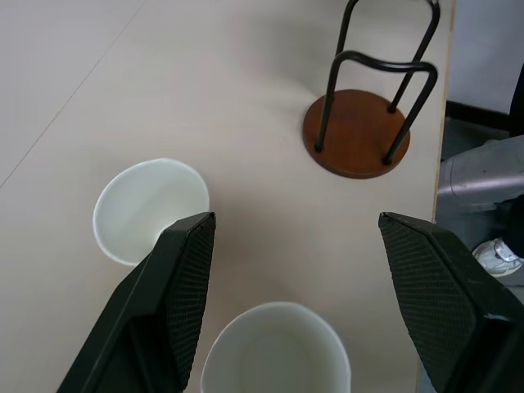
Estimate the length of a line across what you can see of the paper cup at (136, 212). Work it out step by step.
Physical span ~ 8.1 cm
Opposite edges: (98, 242), (193, 169)
Span in the image = sqrt((193 - 98)**2 + (242 - 169)**2) = 120 px
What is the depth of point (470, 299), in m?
0.061
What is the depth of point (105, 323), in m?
0.063
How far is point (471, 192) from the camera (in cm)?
45.4
